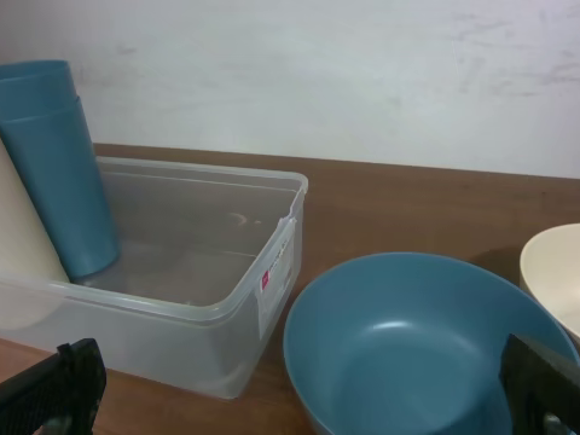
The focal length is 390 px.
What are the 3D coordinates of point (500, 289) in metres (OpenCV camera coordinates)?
(0.149, 0.051, 0.274)

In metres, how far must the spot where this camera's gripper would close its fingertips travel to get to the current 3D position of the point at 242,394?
0.211

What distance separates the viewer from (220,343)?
0.774 ft

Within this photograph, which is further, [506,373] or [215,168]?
[215,168]

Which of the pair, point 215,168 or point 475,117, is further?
point 475,117

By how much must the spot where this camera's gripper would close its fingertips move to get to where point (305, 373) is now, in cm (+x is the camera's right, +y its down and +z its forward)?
(0.9, 6.6, 15.6)

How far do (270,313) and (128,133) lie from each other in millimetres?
578

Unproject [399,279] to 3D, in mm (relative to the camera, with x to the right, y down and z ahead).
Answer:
(86, 49, 307)

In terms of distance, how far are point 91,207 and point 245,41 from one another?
1.158ft

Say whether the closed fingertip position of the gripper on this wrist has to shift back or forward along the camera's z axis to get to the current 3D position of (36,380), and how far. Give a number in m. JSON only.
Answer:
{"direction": "back", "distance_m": 0.023}

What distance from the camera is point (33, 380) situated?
7.2cm

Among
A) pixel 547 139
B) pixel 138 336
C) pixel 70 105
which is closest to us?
pixel 138 336

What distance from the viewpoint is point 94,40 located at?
2.179 ft

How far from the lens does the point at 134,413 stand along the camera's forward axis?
0.895 feet

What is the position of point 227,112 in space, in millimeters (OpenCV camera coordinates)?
(-104, -176, 658)

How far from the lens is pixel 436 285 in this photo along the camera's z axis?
0.302 meters

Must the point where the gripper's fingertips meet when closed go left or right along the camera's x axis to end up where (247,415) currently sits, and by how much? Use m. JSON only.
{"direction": "left", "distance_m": 0.030}

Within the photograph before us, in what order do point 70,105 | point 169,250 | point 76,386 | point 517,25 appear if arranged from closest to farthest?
point 76,386, point 70,105, point 169,250, point 517,25

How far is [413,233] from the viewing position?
1.473 ft

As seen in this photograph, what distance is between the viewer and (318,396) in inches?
10.06

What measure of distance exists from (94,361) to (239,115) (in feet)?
1.962

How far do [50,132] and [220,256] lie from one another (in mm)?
195

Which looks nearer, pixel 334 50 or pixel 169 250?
pixel 169 250

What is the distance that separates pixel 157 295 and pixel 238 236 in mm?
98

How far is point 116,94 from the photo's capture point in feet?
2.325

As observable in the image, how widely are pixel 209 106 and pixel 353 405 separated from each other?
0.538 meters

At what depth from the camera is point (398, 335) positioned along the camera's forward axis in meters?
0.308
